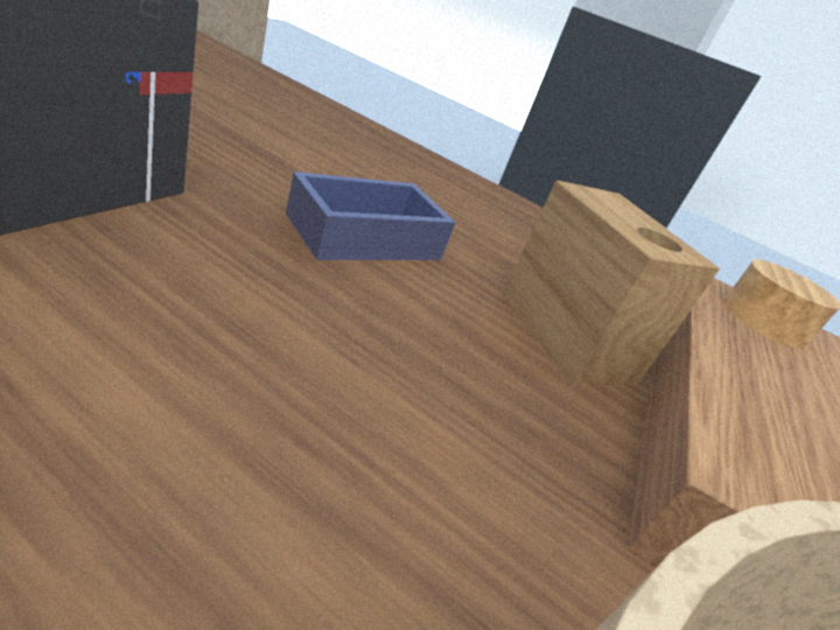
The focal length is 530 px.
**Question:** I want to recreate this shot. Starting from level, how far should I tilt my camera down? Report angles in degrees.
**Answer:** Around 32°

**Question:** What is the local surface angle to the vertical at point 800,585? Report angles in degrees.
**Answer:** Around 0°

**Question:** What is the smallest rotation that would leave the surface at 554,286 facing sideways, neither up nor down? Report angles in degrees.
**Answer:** Around 0°

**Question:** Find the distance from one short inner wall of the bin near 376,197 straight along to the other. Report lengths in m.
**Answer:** Around 0.065 m

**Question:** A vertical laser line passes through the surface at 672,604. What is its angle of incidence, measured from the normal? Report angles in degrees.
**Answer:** Around 0°

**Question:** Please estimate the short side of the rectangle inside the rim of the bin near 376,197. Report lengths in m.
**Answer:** Around 0.037 m

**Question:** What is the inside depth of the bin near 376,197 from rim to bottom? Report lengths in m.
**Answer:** Around 0.019 m

